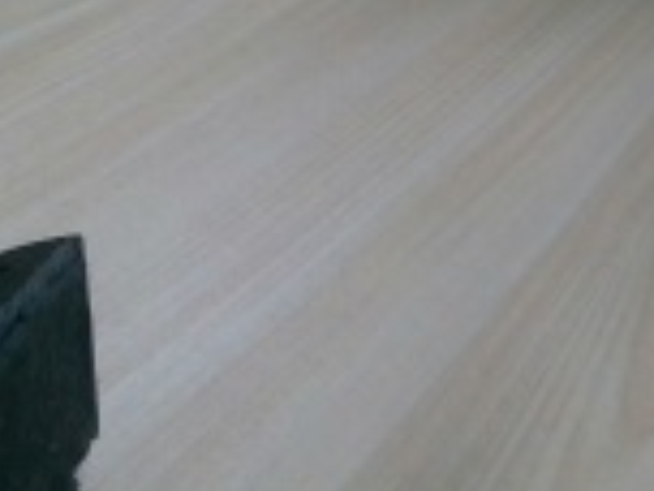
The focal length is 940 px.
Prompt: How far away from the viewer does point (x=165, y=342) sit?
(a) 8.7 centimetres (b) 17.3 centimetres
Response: b

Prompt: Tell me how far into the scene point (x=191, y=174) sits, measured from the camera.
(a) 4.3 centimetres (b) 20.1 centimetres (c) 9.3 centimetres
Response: b

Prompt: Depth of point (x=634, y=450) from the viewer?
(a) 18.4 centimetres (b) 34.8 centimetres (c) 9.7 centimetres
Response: a

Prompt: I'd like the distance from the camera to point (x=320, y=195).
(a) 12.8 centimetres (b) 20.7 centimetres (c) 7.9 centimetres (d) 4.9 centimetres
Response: b

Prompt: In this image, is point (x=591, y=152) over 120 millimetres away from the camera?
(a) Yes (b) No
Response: a

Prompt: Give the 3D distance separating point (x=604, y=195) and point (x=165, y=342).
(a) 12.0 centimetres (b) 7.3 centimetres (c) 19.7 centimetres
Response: a

